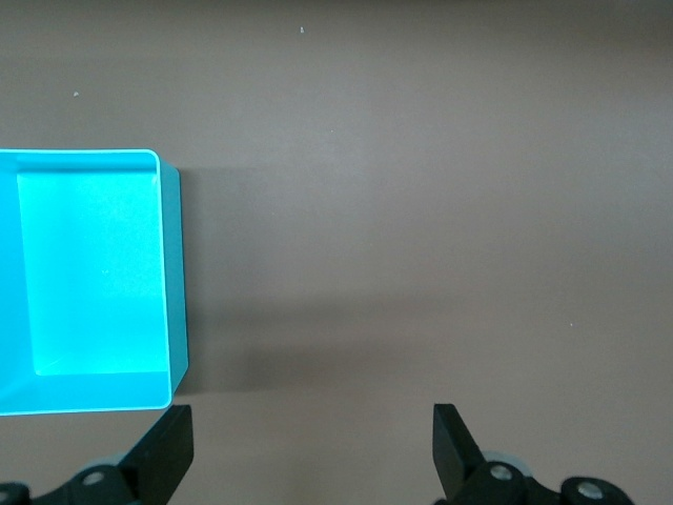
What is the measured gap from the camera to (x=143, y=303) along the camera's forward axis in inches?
23.43

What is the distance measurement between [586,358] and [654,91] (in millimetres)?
420

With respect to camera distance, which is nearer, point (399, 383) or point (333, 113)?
point (333, 113)

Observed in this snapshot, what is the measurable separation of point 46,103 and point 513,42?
663 mm

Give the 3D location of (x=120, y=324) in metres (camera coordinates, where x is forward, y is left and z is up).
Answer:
(0.596, 0.323, -0.099)

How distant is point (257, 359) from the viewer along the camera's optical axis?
615mm

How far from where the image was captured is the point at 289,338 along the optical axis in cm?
61.5

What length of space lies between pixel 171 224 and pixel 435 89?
414mm

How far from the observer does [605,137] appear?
60.9cm

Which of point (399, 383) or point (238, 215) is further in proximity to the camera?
point (399, 383)

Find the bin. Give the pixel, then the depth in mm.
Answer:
[174,274], 542 mm

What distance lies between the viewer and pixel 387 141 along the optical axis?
590mm

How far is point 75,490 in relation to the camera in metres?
0.099

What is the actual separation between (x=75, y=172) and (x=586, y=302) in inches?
30.97

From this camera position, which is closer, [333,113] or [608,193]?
[333,113]

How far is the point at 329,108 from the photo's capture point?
579mm

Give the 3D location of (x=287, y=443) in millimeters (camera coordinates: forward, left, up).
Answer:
(634, 81, -291)

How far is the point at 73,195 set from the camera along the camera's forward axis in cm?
57.1
